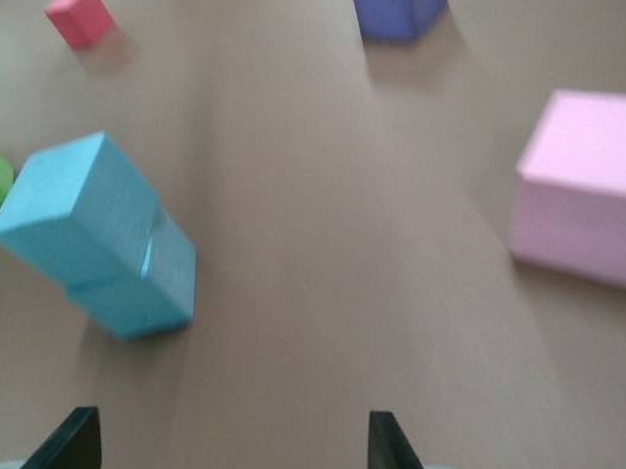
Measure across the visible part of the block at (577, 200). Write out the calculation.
Physical span ≈ 9.2 cm
Edge pixels: (577, 92), (577, 274)
Apparent span = 274 − 92 = 182 px
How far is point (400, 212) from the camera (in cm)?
30.3
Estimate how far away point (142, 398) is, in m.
0.287
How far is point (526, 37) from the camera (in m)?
0.362
